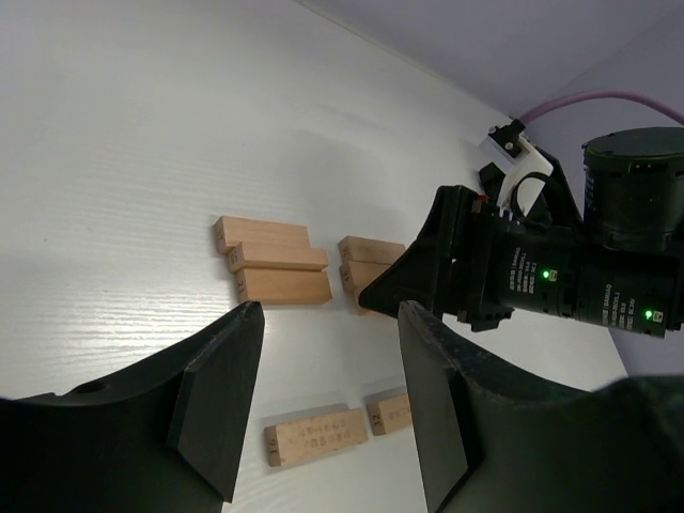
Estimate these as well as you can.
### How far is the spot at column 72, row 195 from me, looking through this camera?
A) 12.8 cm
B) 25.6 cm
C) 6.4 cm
B)

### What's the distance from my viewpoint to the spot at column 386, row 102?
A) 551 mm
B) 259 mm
A)

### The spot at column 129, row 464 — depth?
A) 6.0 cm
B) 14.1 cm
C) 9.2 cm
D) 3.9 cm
A)

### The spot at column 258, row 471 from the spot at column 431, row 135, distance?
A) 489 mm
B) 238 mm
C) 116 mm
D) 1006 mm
A)

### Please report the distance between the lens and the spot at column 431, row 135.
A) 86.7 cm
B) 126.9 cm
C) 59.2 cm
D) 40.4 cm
C)

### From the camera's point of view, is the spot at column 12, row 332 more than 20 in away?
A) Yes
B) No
B)

